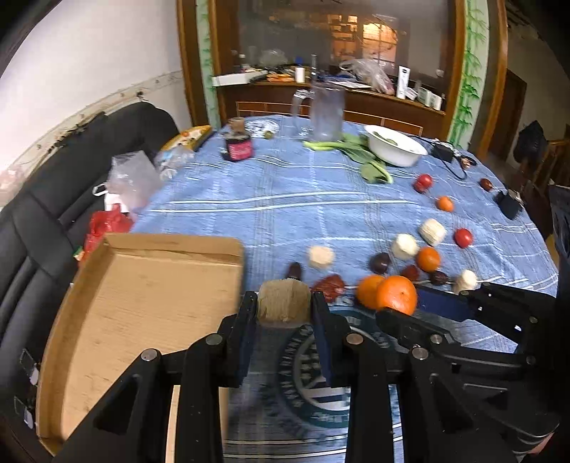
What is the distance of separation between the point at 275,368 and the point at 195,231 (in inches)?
8.30

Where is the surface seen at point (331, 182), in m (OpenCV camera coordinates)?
(0.078, -0.095, 0.344)

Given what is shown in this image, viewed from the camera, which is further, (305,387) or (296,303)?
(305,387)

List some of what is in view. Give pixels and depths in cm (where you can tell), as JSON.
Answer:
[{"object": "black sofa", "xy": [43, 199]}, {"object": "open cardboard box", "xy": [143, 296], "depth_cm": 20.9}]

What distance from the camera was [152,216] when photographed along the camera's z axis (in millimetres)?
307

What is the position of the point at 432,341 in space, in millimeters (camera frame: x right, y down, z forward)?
(76, 52, 85)

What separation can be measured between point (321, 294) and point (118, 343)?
217mm

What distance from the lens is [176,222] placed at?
0.304 m

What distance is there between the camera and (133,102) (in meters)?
0.901

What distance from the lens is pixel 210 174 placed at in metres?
0.360

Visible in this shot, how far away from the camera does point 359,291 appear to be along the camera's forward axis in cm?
20.9

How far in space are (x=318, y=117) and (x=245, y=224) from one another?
310 millimetres

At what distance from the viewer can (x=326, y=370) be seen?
0.073 m

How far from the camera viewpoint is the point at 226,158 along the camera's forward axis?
1.402 ft

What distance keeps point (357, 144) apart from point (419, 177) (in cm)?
16.6

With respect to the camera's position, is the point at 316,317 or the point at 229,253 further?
the point at 229,253

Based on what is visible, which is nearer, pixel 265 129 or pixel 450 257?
pixel 450 257

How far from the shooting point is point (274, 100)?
954 mm
